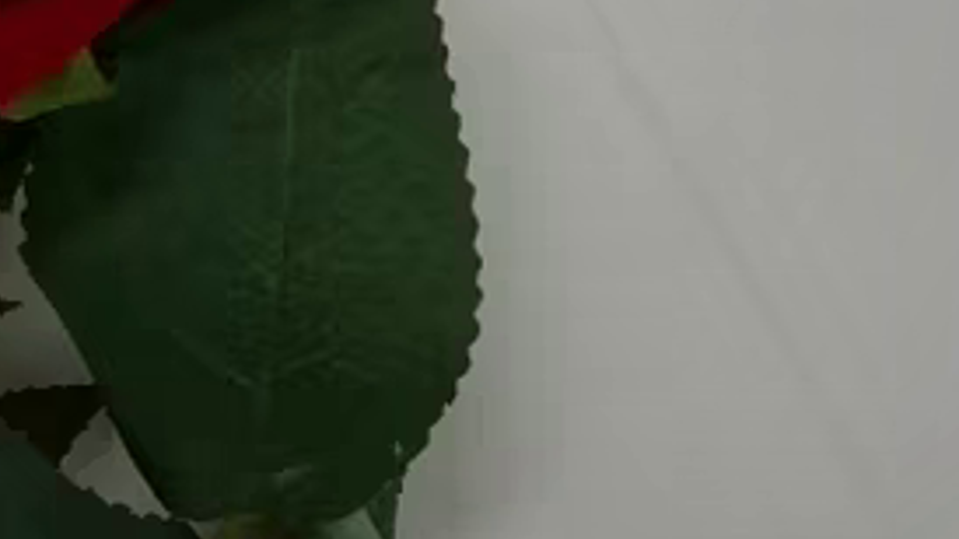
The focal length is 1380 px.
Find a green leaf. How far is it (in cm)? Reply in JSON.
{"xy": [271, 236], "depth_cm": 13.0}
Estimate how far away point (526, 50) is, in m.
0.205
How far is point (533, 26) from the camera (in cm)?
20.7
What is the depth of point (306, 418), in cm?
13.6
